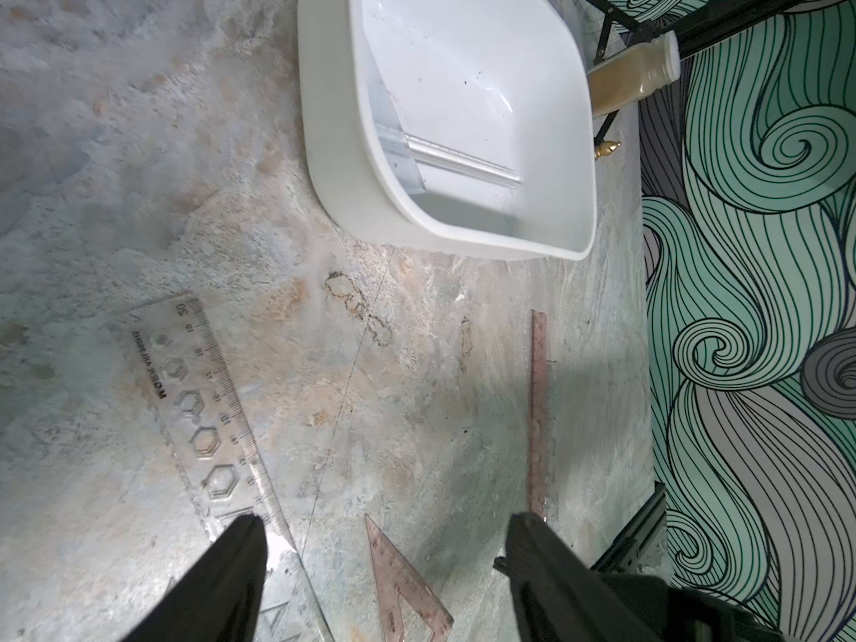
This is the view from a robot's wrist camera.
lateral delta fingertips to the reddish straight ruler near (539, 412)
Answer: Right 14.9cm
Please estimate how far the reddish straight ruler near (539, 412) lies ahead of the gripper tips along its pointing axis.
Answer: 21.6cm
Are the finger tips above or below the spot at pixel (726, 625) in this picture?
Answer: Above
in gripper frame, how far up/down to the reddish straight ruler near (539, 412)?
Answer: Down 14.0cm
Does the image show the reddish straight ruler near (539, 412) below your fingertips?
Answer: No
